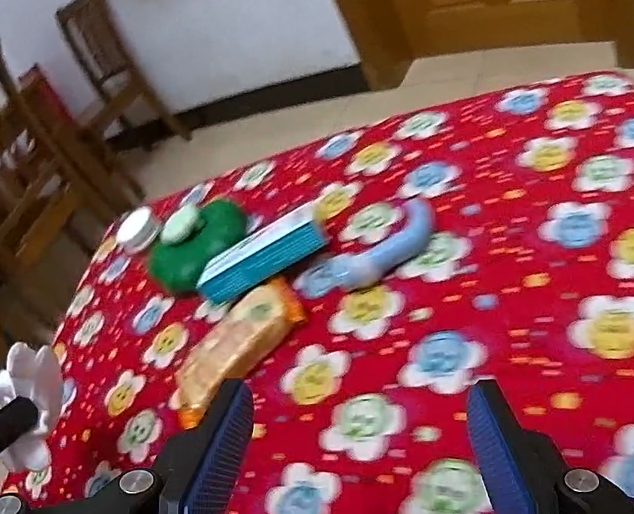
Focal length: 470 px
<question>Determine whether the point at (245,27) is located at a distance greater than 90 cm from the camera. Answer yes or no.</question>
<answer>yes</answer>
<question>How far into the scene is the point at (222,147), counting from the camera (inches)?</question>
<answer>76.0</answer>
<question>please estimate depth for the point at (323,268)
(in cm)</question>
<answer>31.3</answer>
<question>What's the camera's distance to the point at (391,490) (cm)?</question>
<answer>19.3</answer>
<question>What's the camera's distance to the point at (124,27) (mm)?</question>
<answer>1822</answer>
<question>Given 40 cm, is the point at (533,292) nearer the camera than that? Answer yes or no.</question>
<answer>yes</answer>
